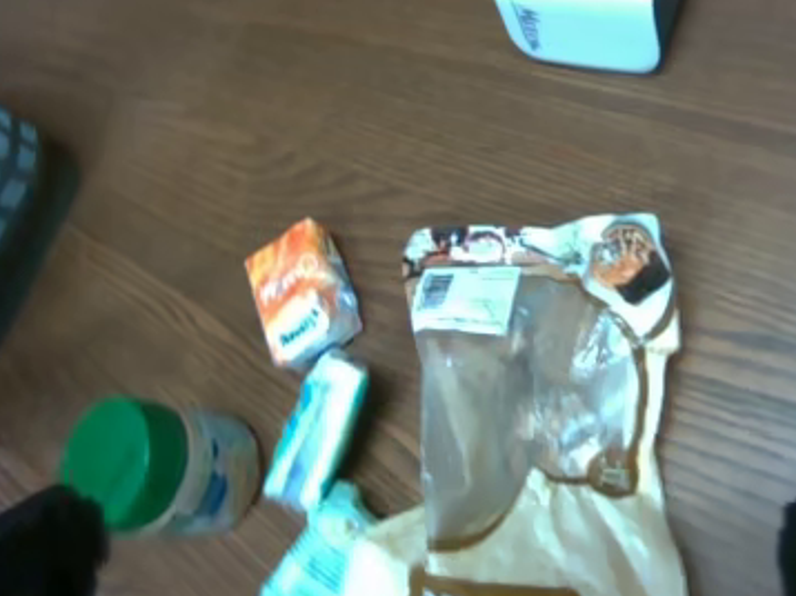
The left/right gap between the gripper fingers and the packet seen at <305, 296> measures 0.085 m left.
Moving straight along its axis, the tool tip reaches the level of the packet seen at <305, 296> after 0.287 m.
